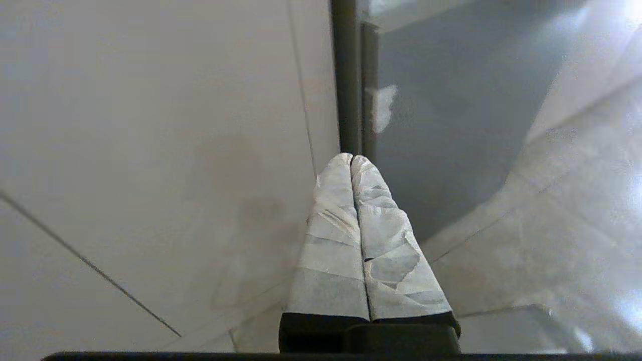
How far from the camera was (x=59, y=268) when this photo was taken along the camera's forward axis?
0.558 meters

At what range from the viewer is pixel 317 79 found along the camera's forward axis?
59.6cm

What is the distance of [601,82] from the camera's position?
1400 millimetres

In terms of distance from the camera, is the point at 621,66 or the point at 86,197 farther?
the point at 621,66

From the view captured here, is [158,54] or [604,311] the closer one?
[158,54]

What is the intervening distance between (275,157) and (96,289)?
1.426 ft

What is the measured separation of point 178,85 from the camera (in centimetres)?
46.8

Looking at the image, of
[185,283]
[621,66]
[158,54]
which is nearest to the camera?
[158,54]

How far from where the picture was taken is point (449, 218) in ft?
3.887

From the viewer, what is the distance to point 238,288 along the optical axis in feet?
2.893

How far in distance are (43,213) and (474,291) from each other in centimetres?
113.9

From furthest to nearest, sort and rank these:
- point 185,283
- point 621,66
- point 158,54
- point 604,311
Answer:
1. point 621,66
2. point 604,311
3. point 185,283
4. point 158,54

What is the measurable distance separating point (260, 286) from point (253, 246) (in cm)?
19.1

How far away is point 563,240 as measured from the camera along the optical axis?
116.3 centimetres

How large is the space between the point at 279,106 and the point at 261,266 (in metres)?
0.468

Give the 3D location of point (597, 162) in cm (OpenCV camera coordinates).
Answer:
(116.2, -8.9, 135.9)

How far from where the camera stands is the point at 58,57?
1.237ft

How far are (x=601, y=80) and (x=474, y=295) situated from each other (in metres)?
1.112

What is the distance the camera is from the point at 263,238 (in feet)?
2.600

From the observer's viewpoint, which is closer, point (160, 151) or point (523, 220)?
point (160, 151)

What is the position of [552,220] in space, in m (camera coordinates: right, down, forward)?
(0.872, 0.141, 1.215)

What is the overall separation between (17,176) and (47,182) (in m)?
0.033

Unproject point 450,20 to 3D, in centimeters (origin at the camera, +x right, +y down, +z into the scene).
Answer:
(23.1, -29.1, 57.9)
